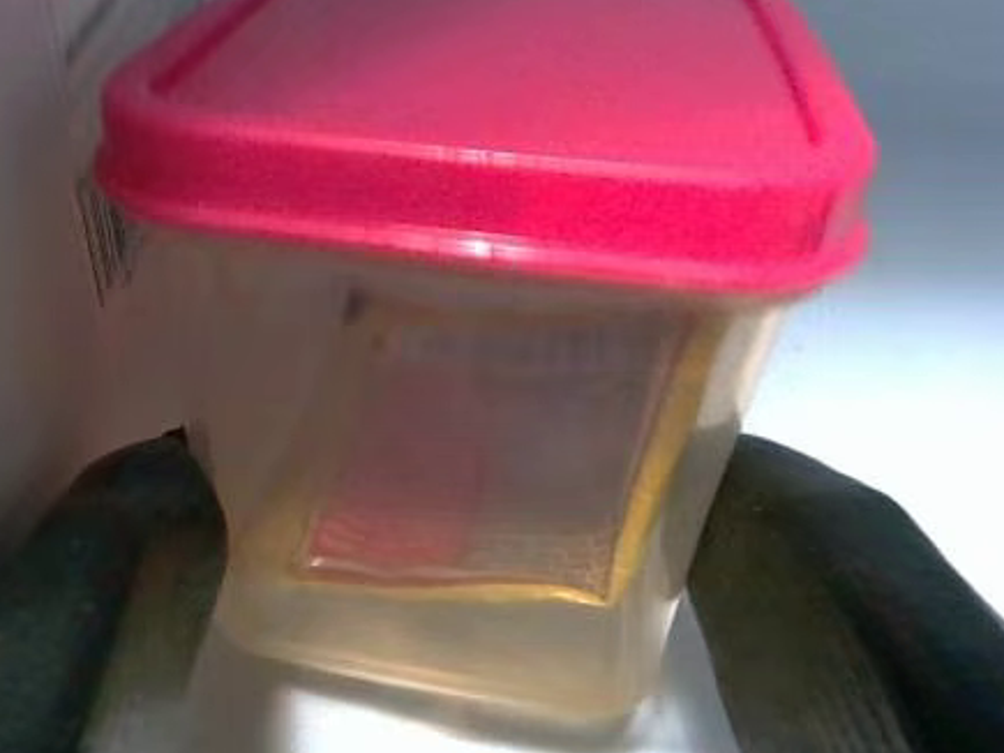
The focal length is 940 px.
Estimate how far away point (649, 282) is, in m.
0.065
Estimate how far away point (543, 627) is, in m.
0.098
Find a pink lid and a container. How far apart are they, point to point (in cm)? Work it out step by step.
Pink lid: pixel (603, 107), depth ≈ 7.3 cm
Container: pixel (485, 199), depth ≈ 6.5 cm
Gap across the image ≈ 1.4 cm
Depth gap = 7.3 - 6.5 = 0.8 cm
Straight-line distance = sqrt(gap across the image^2 + depth gap^2) = sqrt(1.4^2 + 0.8^2) = 1.6 cm
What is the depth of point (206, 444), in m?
0.089
